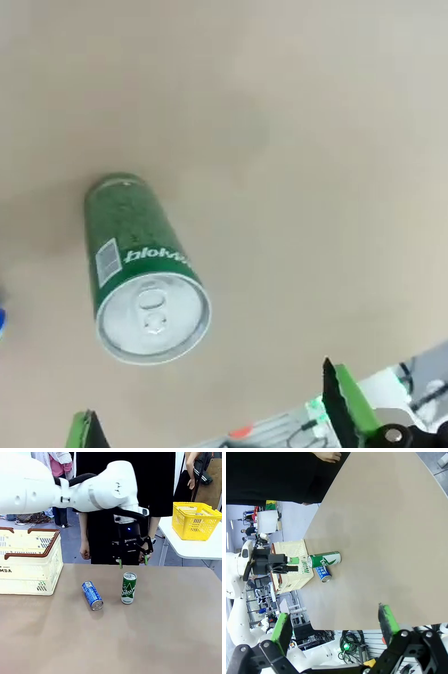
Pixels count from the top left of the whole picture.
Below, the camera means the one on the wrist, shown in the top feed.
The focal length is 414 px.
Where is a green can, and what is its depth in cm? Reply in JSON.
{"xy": [143, 274], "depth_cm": 16.8}
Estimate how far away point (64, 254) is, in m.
0.294
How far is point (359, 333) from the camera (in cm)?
44.4
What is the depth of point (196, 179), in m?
0.287
